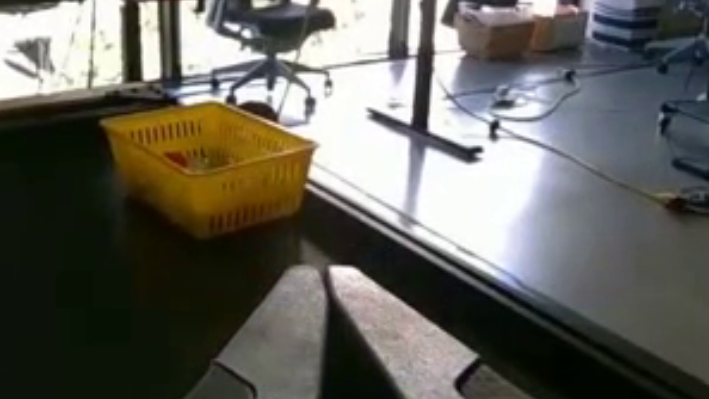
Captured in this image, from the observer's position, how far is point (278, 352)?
0.252 ft

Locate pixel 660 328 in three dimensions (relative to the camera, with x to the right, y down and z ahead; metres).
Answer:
(0.791, 0.335, 2.149)

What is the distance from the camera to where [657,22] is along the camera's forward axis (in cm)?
503.7

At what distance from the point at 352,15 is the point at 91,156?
3.643 metres

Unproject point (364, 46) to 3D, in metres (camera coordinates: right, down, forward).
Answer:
(0.043, -0.855, 4.326)

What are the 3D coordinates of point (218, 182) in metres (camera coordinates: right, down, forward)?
(-0.097, -0.012, 0.541)

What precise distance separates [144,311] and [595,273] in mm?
2146

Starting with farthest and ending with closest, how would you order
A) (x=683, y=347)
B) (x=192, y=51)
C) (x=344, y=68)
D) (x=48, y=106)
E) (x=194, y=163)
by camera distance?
(x=344, y=68)
(x=192, y=51)
(x=683, y=347)
(x=48, y=106)
(x=194, y=163)

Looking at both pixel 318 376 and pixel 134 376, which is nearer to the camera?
pixel 318 376

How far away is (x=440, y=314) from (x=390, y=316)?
397mm

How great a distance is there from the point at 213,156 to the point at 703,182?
2880 mm

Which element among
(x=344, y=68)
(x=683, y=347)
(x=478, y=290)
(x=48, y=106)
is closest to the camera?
(x=478, y=290)

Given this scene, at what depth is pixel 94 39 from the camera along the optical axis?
3.210 metres

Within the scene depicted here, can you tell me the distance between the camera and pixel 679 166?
3.307m

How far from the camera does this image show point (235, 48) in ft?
12.973

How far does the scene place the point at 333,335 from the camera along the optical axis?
8.8cm

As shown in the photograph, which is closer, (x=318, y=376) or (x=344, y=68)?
(x=318, y=376)

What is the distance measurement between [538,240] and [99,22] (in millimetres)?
1992

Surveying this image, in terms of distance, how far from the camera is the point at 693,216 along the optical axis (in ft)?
9.426

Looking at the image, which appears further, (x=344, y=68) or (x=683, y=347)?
(x=344, y=68)

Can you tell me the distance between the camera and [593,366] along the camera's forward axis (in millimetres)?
409

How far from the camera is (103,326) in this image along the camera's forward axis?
43.2 cm

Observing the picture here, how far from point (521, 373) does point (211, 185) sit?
0.241 meters
